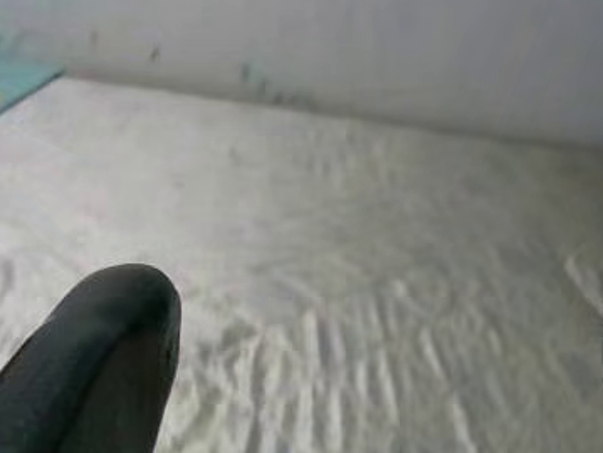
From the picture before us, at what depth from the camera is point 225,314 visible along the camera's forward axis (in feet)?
2.49

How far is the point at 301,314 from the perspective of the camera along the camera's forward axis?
0.78 m

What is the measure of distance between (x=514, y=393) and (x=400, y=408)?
5.37 inches

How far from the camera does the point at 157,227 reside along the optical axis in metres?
0.91

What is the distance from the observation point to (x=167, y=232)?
902 mm

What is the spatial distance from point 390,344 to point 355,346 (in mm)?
42

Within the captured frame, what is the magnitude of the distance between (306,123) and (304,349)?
2.340 feet

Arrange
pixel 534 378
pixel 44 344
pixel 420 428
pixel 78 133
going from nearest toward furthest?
1. pixel 44 344
2. pixel 420 428
3. pixel 534 378
4. pixel 78 133

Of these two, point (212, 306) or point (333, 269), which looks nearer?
point (212, 306)

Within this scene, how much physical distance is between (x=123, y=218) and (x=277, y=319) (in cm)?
28.2

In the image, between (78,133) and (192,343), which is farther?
(78,133)

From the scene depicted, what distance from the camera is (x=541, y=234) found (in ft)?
3.48

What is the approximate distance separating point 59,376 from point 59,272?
766mm

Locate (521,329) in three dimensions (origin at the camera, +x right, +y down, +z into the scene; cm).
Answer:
(26.9, 12.6, 81.5)

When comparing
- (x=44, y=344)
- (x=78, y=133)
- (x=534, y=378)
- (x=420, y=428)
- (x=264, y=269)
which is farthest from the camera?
(x=78, y=133)

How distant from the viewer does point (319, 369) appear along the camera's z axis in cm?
69.5

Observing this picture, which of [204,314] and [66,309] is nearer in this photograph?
[66,309]

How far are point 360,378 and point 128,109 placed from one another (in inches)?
30.90

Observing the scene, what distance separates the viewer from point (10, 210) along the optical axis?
0.91 meters

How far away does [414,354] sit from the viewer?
2.427 ft

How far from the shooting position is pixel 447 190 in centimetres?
116.2

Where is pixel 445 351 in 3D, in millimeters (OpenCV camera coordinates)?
(163, 141, 754)

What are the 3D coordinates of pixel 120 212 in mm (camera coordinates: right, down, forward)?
(-239, -17, 938)
